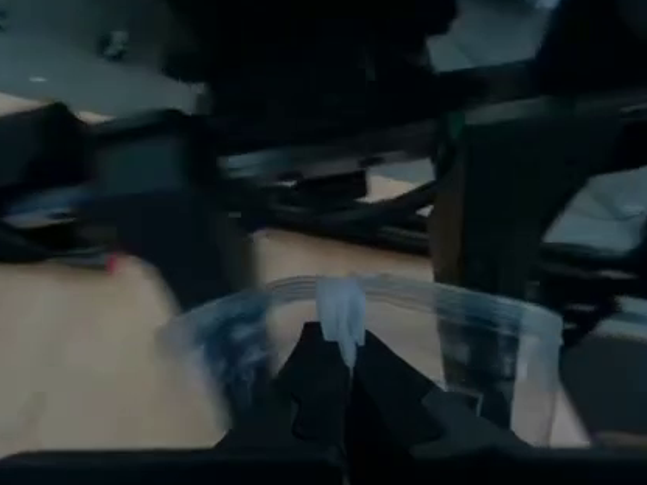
Is pixel (405, 271) nearer the camera than pixel (150, 156), or is it the reverse? Tell me briefly. -> pixel (150, 156)
Give me the depth of pixel (398, 361). Tell me briefly. -> It's roughly 8.4 cm from the lens.
depth check: pixel (207, 299) vs pixel (146, 380), which is farther
Tell me briefly. -> Pixel (146, 380) is farther.
farther from camera: pixel (84, 94) or pixel (153, 157)? Tell me briefly. -> Pixel (84, 94) is further.
Straight-line distance, pixel (398, 361) to pixel (207, 299)? Tell me briefly. -> Approximately 5.3 cm.
